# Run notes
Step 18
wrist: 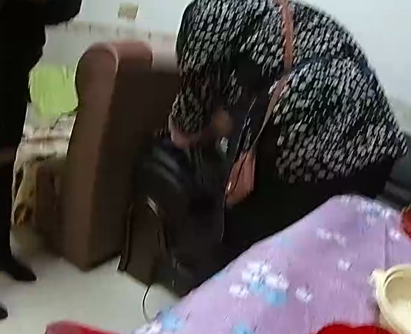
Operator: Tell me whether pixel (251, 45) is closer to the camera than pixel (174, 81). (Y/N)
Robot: Y
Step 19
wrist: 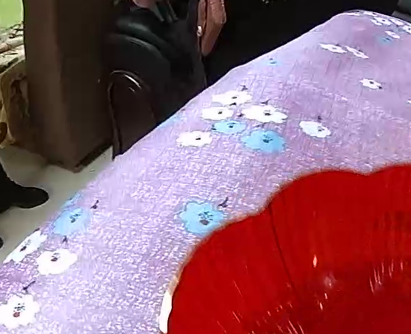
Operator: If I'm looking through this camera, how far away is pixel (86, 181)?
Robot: 54.8 inches
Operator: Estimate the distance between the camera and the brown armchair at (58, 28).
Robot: 41.9 inches
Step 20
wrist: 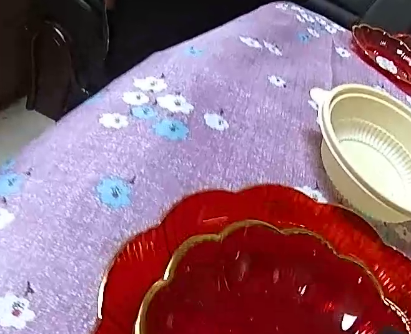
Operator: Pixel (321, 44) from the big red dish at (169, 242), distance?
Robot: 19.0 inches
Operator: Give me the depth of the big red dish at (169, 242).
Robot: 6.9 inches
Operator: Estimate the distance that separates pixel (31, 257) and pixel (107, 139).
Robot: 4.0 inches
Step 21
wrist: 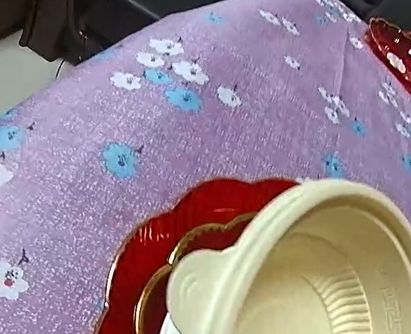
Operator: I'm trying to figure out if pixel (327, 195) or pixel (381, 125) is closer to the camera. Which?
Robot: Pixel (327, 195)
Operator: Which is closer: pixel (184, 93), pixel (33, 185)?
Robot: Pixel (33, 185)
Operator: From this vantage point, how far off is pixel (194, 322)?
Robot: 3.3 inches
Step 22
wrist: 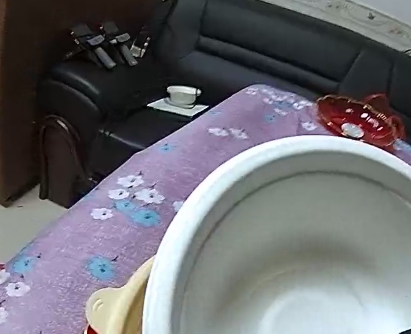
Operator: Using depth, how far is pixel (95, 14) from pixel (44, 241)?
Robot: 51.0 inches
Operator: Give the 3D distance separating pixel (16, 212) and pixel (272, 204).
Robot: 59.3 inches
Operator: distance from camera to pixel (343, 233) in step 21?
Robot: 6.1 inches
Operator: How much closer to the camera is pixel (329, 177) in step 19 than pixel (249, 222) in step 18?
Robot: 29.2 inches
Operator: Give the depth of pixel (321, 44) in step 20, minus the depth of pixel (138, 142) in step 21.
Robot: 12.9 inches
